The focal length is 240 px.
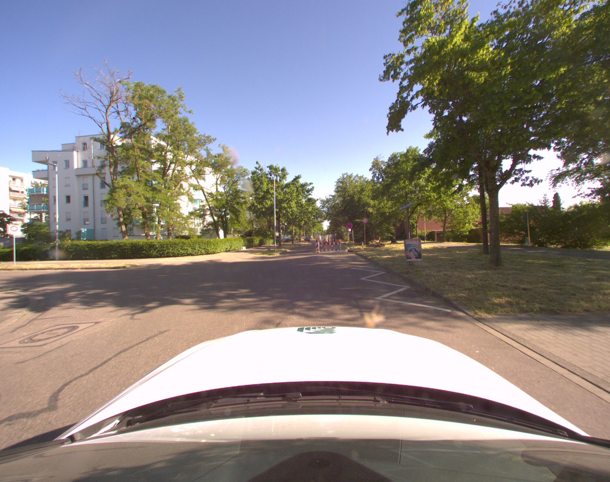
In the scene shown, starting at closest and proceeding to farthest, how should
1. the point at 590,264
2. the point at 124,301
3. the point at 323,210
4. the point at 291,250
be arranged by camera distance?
the point at 124,301 → the point at 590,264 → the point at 291,250 → the point at 323,210

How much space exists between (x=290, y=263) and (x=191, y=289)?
7181 mm

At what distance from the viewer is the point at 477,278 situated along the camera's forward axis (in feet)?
22.0

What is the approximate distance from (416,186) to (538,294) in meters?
19.3

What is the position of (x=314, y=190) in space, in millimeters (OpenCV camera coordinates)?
(1359, -6957, 32745)

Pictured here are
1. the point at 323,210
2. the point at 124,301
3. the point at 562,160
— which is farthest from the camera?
the point at 323,210

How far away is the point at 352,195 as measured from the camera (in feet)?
107

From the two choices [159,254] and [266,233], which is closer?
[159,254]

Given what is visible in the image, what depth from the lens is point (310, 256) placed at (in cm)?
1877

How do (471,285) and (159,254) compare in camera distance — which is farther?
(159,254)

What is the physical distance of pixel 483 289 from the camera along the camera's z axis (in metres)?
5.52

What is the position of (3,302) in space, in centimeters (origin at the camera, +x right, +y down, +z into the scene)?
(-886, 178, 736)

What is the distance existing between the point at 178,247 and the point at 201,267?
30.0 feet

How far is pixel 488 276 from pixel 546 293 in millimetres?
1698

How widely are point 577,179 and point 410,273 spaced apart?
2419cm

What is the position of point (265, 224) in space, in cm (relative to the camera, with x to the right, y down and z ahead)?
(-818, -349, 5034)

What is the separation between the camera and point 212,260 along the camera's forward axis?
19207mm

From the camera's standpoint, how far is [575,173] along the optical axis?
18435 millimetres

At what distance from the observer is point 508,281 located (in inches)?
241

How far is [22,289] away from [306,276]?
11.1m

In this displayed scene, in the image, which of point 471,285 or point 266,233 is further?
point 266,233

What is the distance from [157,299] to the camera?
268 inches

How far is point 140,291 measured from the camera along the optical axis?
801cm
